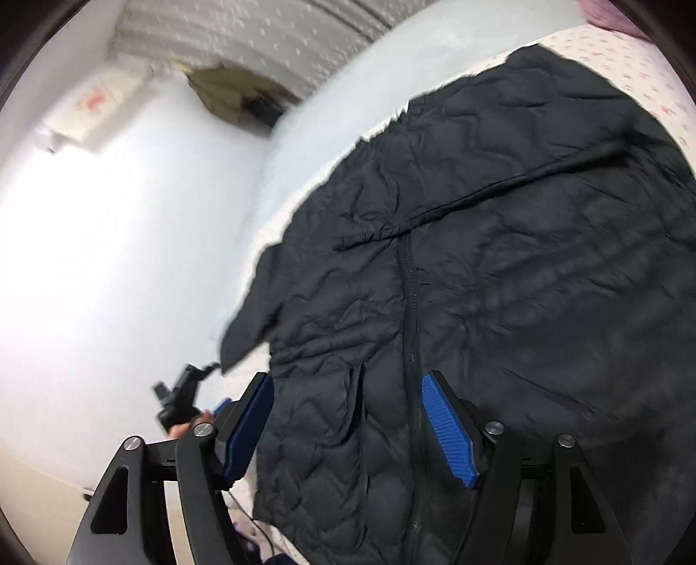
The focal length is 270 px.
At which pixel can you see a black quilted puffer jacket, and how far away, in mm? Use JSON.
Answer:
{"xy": [478, 243], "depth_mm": 184}

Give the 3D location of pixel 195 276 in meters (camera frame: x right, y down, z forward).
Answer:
(-0.978, -0.172, 1.488)

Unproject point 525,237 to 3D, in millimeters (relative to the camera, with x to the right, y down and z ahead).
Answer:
(125, -47, 155)

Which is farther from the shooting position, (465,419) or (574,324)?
(574,324)

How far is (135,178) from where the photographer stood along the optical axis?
4.093 ft

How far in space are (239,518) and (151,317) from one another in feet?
4.42

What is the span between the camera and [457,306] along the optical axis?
0.581 ft

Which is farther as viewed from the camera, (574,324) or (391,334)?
(391,334)

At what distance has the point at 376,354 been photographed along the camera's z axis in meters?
0.21

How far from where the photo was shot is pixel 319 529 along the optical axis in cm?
18.2

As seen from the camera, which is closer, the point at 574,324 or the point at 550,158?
the point at 574,324

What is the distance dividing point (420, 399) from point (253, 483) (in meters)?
0.33

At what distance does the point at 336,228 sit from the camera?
1.072 ft

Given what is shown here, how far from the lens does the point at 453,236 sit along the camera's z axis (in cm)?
20.2

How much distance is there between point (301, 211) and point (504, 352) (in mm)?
396

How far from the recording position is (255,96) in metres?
1.71

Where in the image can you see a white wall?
(108, 243)

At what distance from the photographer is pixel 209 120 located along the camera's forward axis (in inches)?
67.66

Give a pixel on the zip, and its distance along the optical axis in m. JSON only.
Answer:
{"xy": [409, 313], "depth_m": 0.206}

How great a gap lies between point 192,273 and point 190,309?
0.772ft
